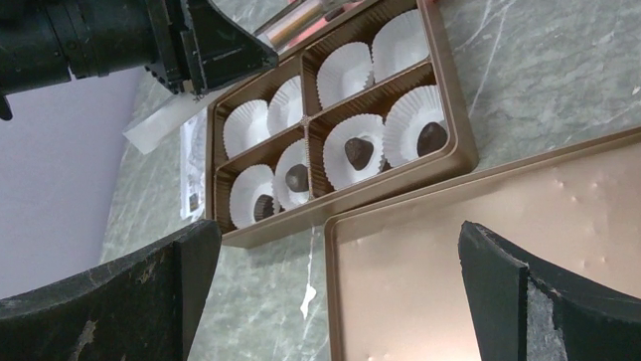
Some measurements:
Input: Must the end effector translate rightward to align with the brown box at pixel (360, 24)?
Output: Yes.
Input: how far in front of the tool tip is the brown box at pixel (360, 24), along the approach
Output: Something like 0.36 m.
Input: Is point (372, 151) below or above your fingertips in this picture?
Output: Point (372, 151) appears above the fingertips in the picture.
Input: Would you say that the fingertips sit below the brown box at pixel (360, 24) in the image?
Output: Yes.
